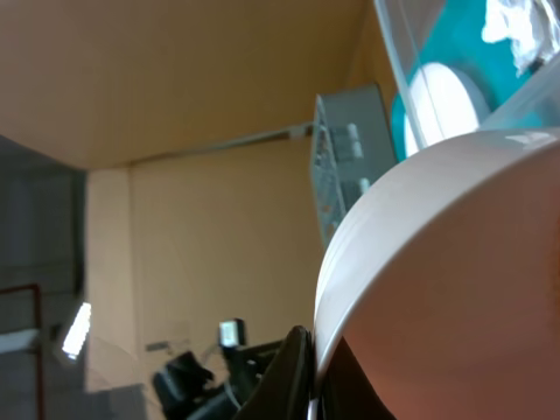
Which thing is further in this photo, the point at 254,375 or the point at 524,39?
the point at 254,375

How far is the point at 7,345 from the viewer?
2.589m

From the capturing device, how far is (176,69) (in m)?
0.723

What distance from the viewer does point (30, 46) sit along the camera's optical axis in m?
0.609

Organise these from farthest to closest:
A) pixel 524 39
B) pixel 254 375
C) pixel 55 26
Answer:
pixel 55 26 > pixel 254 375 > pixel 524 39

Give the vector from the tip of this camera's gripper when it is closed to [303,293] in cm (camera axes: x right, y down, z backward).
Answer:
(6.6, 21.4, -103.5)

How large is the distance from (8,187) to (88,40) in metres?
2.622

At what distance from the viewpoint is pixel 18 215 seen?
107.00 inches

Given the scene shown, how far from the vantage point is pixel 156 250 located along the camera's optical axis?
1.153 meters

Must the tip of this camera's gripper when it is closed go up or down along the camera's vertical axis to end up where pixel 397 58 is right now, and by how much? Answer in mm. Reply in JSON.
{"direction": "up", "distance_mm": 135}

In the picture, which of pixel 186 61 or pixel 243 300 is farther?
pixel 243 300

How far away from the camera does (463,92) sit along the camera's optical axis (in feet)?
1.036

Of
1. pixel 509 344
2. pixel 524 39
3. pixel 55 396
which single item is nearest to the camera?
pixel 509 344

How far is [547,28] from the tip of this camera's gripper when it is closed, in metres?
0.233

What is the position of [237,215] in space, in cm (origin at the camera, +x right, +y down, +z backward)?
(-12.5, 1.6, -116.8)

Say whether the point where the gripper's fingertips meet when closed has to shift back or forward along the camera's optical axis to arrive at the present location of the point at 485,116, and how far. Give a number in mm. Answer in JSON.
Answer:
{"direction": "forward", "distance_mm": 207}

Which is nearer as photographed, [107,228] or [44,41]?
[44,41]

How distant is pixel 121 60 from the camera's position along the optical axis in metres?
0.675

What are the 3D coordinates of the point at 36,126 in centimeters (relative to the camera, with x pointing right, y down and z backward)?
(-50.5, -17.4, -83.3)

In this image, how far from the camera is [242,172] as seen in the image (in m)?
1.189

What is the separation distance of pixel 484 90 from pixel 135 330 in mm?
1091

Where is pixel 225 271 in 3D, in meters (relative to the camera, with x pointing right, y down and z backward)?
(-0.157, 0.181, -1.142)

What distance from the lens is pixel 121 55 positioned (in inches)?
26.20

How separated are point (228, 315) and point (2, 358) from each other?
2.279m

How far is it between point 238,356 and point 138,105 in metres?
0.566

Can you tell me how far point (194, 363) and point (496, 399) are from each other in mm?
539

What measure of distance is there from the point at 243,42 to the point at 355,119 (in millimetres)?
246
